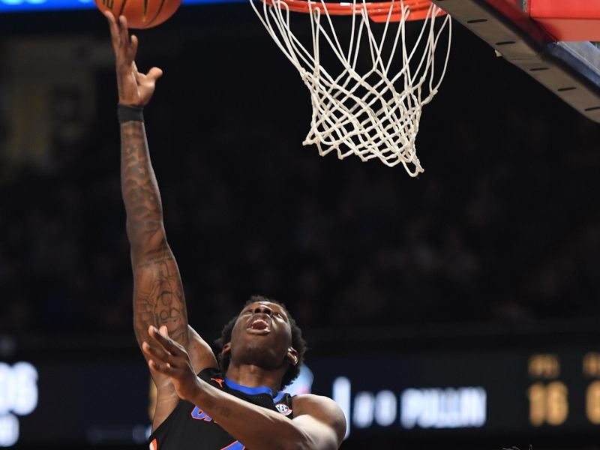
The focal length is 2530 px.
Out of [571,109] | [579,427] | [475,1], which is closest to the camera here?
[475,1]

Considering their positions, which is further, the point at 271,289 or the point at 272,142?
the point at 272,142

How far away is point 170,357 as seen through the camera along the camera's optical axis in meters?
6.60

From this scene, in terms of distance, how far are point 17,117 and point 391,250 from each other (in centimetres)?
811

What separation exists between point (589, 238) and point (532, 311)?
3.87ft

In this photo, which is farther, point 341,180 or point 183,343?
point 341,180

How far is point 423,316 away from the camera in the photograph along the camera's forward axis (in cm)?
1702

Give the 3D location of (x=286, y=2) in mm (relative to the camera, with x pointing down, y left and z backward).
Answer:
(-813, 48, -9242)

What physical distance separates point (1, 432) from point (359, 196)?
4.65 meters

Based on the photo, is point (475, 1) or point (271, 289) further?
point (271, 289)

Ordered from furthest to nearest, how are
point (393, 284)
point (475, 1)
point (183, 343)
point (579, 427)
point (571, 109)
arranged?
point (571, 109), point (393, 284), point (579, 427), point (183, 343), point (475, 1)

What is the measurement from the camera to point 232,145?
22609 mm

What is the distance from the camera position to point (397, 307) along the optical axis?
1716 cm

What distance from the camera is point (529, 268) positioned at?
723 inches

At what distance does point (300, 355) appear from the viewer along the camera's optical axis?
9.24m

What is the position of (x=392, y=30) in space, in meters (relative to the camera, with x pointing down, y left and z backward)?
(-1.30, -0.62, -16.92)

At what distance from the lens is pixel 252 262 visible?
63.1 feet

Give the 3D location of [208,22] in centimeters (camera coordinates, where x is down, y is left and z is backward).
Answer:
(-130, 59, -1628)

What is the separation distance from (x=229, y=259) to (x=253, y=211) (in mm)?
1154

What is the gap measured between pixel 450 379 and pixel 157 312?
703 cm

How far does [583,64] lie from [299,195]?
12816 mm

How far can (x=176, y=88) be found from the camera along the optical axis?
24.9m

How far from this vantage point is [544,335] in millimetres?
15187
